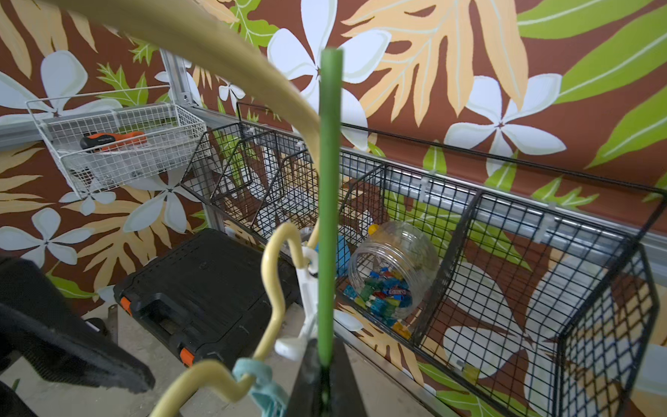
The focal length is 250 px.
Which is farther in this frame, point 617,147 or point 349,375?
point 617,147

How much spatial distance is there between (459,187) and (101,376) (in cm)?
31.6

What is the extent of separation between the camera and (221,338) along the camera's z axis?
47.0cm

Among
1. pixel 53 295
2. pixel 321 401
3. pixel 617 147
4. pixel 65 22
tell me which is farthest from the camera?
pixel 65 22

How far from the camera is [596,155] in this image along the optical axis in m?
0.230

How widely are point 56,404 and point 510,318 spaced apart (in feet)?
2.536

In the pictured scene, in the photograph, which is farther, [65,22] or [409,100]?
[65,22]

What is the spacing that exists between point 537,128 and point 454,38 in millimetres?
114

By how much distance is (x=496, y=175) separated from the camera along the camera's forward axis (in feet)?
0.932

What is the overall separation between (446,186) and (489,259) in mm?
113

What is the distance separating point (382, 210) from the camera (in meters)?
0.401

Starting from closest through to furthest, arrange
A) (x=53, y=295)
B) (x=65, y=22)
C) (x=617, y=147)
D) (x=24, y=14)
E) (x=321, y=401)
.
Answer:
(x=321, y=401) < (x=53, y=295) < (x=617, y=147) < (x=24, y=14) < (x=65, y=22)

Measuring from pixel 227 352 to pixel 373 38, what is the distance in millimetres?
521

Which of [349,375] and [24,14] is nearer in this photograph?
[349,375]

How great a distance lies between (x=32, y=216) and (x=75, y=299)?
0.228m

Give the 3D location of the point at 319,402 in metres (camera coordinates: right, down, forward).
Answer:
(-0.004, 0.050, 0.071)

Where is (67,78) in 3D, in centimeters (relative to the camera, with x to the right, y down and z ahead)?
(-53.6, -24.5, 48.5)

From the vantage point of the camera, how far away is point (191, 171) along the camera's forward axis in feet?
2.437

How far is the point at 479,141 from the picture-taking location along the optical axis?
0.922 ft

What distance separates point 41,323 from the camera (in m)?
0.099

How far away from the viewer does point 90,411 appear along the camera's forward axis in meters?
0.435

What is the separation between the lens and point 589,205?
24.6 centimetres

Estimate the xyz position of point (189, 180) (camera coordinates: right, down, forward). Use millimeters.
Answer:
(-440, -79, 751)
